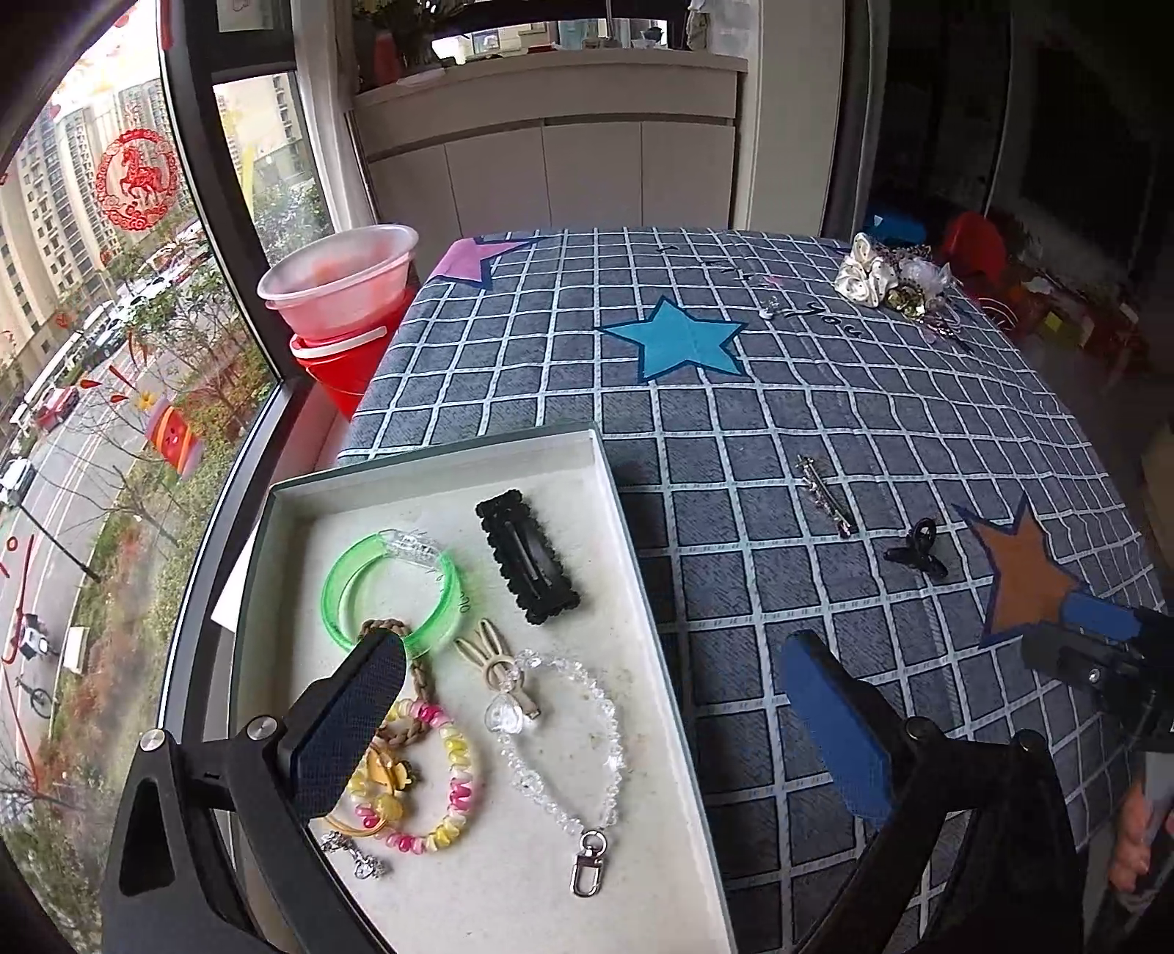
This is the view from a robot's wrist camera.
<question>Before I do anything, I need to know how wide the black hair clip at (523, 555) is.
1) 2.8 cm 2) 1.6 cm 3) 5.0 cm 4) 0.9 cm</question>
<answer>1</answer>
